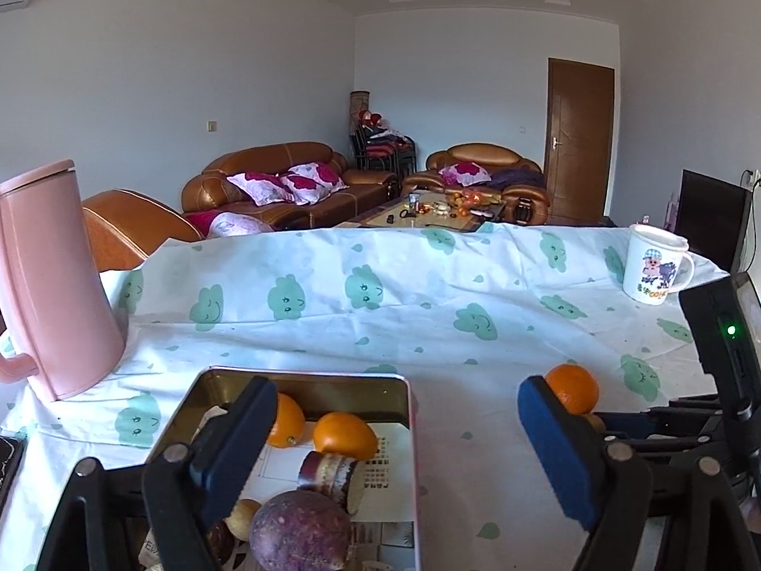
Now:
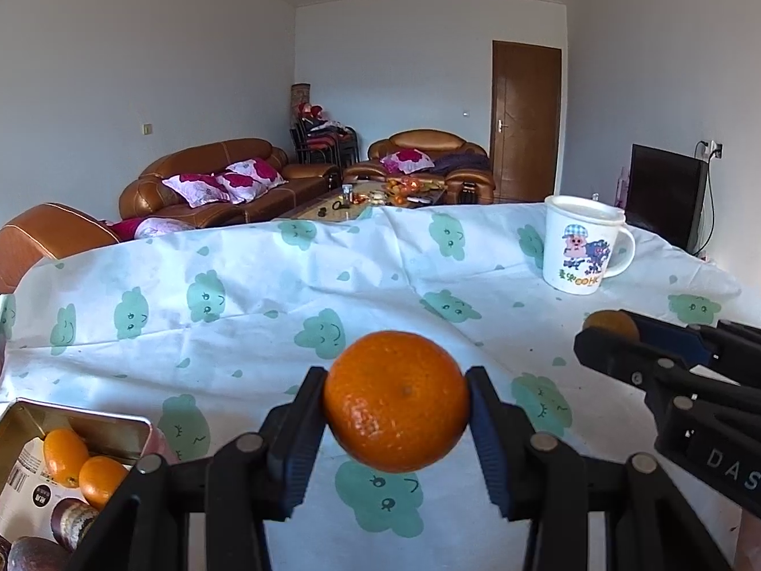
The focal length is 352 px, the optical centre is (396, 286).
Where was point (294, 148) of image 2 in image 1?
[354, 154]
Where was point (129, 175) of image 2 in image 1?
[191, 171]
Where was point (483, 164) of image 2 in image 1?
[538, 180]
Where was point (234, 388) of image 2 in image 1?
[420, 360]
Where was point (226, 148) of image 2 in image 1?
[288, 150]
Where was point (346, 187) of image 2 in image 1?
[413, 197]
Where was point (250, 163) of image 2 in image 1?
[313, 166]
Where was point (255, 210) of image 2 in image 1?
[319, 212]
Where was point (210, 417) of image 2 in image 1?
[410, 381]
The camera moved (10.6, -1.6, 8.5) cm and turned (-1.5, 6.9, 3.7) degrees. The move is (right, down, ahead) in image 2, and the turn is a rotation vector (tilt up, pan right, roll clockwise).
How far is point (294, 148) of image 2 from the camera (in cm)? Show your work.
Same point in image 1: (354, 154)
Lens distortion: too large to triangulate
Depth: about 415.3 cm
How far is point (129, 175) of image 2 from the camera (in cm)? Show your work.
Same point in image 1: (191, 171)
Lens distortion: too large to triangulate
Depth: about 200.0 cm
